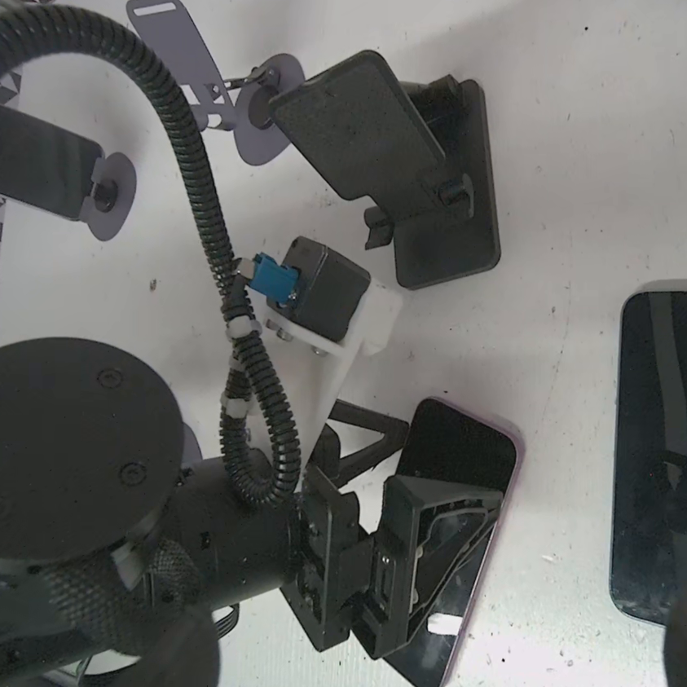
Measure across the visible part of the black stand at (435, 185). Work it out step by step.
Actual span ≈ 13.2 cm
Edges: (344, 60), (494, 266)
Apparent span = √((494 − 344)² + (266 − 60)²) = 255 px
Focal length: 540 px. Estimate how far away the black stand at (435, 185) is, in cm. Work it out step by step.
Depth = focal length × actual span ÷ apparent span = 540 × 13.2 ÷ 255 = 28.0 cm
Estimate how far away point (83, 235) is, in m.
0.578
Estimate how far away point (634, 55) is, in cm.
29.5
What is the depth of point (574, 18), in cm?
31.5
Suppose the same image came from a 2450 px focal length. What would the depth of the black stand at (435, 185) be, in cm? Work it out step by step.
Depth = focal length × actual span ÷ apparent span = 2450 × 13.2 ÷ 255 = 126.8 cm
